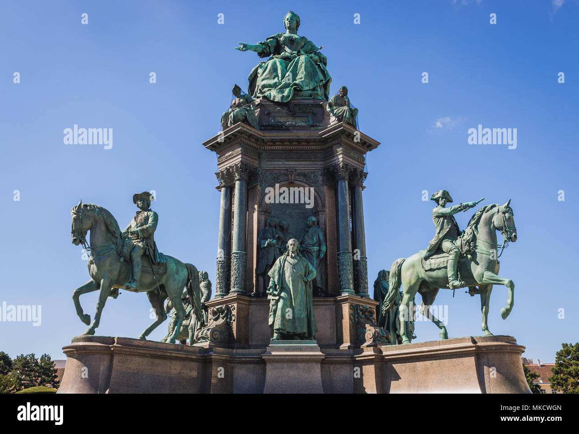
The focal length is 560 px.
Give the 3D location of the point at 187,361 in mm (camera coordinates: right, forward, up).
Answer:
(-2878, 15680, -4089)

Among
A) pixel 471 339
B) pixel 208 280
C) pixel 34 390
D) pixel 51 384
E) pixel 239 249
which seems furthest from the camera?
pixel 51 384

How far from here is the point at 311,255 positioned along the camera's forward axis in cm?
1844

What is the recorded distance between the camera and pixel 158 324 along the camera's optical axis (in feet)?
56.3

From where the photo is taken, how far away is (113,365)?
1395 centimetres

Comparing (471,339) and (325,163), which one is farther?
(325,163)

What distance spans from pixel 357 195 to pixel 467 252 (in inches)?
200

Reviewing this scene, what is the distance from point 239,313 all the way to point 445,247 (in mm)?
6618

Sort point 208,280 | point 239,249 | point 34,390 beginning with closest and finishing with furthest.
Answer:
point 239,249
point 208,280
point 34,390

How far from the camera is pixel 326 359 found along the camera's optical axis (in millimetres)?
16516

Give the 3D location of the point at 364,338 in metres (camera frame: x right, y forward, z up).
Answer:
(2.31, 17.11, -3.76)

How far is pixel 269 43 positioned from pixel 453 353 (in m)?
14.2

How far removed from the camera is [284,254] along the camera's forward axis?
1661cm

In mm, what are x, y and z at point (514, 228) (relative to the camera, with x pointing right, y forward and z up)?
(6114, 15094, -320)

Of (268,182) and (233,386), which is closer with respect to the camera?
(233,386)

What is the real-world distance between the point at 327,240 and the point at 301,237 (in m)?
0.92

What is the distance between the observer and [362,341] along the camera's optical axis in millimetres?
17110

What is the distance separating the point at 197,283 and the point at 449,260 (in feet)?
26.2

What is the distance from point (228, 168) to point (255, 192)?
1.25 metres

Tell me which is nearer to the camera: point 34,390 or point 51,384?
point 34,390

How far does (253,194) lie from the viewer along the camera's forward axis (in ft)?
63.6

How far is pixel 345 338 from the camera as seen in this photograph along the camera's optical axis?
17141mm
